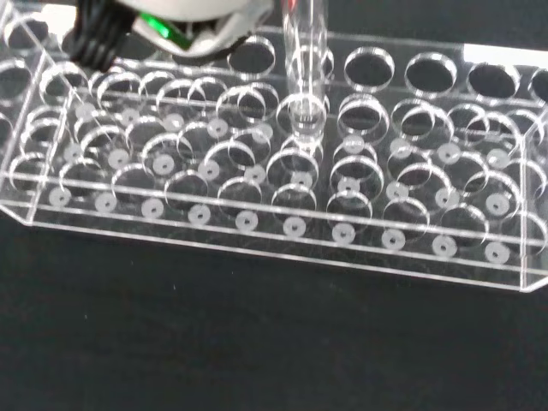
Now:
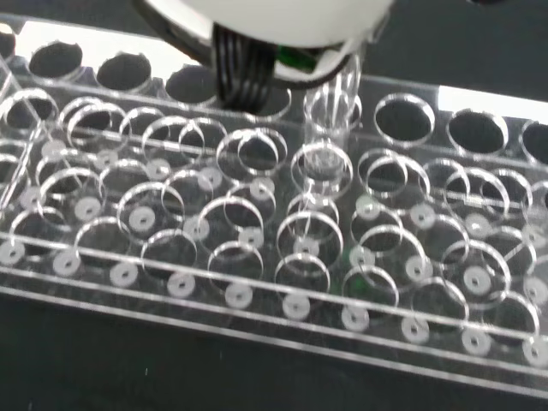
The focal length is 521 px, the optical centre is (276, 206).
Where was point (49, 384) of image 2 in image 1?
[102, 295]
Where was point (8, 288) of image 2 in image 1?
[61, 225]
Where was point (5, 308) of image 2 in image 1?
[61, 240]
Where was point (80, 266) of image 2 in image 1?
[117, 205]
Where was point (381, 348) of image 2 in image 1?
[362, 254]
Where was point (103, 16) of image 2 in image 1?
out of view
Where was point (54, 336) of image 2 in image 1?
[102, 259]
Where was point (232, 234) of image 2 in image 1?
[237, 172]
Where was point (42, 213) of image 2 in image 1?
[84, 162]
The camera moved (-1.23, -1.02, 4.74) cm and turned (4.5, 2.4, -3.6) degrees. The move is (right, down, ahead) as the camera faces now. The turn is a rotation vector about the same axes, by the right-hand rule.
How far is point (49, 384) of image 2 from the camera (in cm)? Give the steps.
Same point in image 1: (102, 295)
Lens distortion: small
Without the rotation = (102, 295) rotated by (-4.5, -2.4, 3.6) degrees = (68, 327)
Disparity in y = 327 - 384 = -57 px
Pixels from centre = 327 - 206 = 121 px
Depth = (focal length * move down - pixels from centre * move ahead) / disparity = (521 * (-1.02) - 121 * 4.74) / (-57) = (-531.42 - 573.54) / (-57) = -1104.96 / (-57) = 19.4 cm
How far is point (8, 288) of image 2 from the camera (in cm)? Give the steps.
Same point in image 1: (61, 225)
Lens distortion: small
Without the rotation = (61, 225) rotated by (-4.5, -2.4, 3.6) degrees = (32, 252)
Disparity in y = 252 - 288 = -36 px
Pixels from centre = 252 - 206 = 46 px
Depth = (focal length * move down - pixels from centre * move ahead) / disparity = (521 * (-1.02) - 46 * 4.74) / (-36) = (-531.42 - 218.04) / (-36) = -749.46 / (-36) = 20.8 cm
